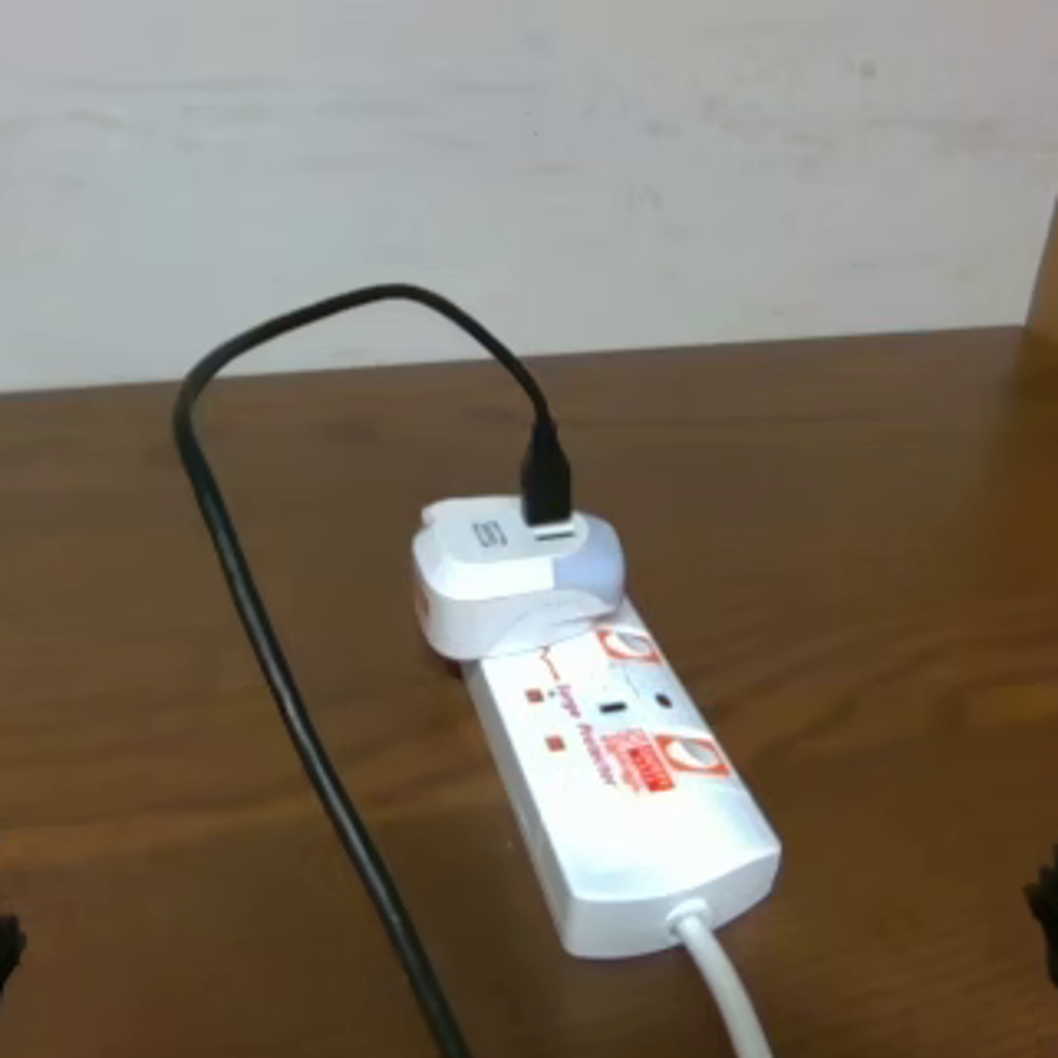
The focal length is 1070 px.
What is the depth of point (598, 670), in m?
0.34
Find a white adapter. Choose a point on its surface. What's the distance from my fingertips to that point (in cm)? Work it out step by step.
Where the fingertips would meet: at (495, 928), depth ≈ 9.5 cm
White adapter: at (512, 578), depth ≈ 34.9 cm
Forward = object depth − fingertip depth = 34.9 − 9.5 = 25.4 cm
Right of the fingertips ≈ 0.5 cm
Down from the fingertips ≈ -2.1 cm
Total distance = √(forward² + right² + down²) = √(25.4² + 0.5² + (-2.1)²) = 25.5 cm
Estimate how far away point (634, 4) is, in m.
0.56
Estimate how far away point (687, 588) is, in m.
0.44
